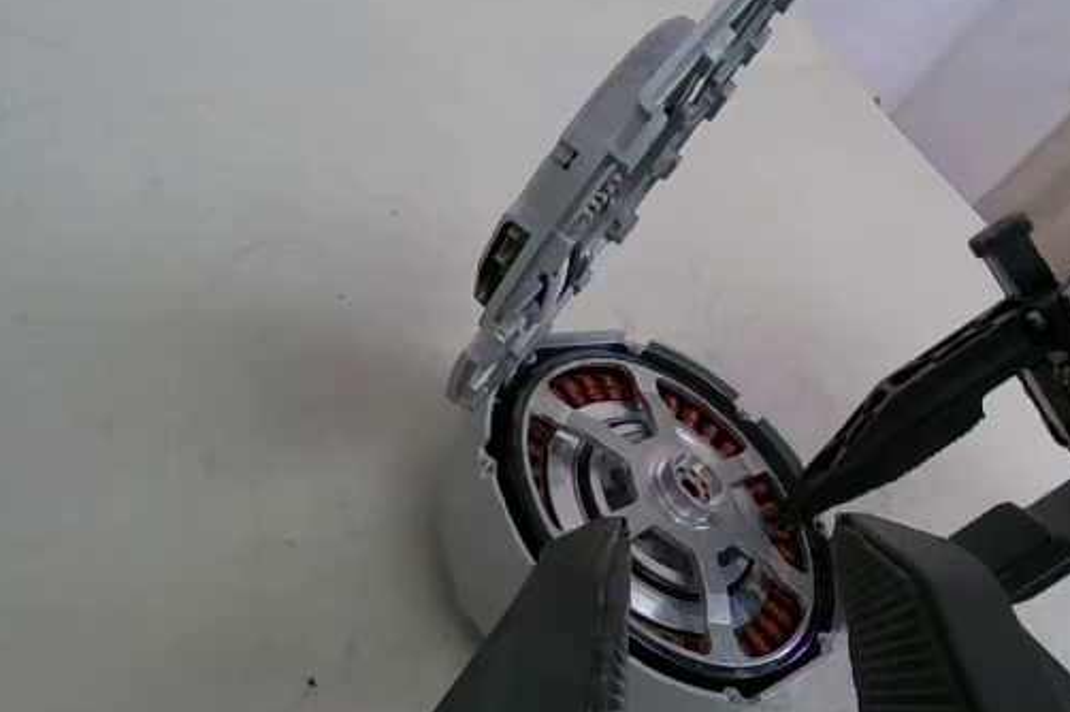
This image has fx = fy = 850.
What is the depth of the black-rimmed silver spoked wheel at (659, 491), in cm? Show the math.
Real size ≈ 8.1 cm
Endpoints: (556, 366), (794, 654)
Size in pixels = √((794 − 556)² + (654 − 366)²) = 374 px
Distance = focal length × real size / size in pixels = 850 × 8.1 / 374 = 18.4 cm
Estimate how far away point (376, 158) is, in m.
0.24
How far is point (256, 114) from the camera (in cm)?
22.0
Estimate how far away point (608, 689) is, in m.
0.07
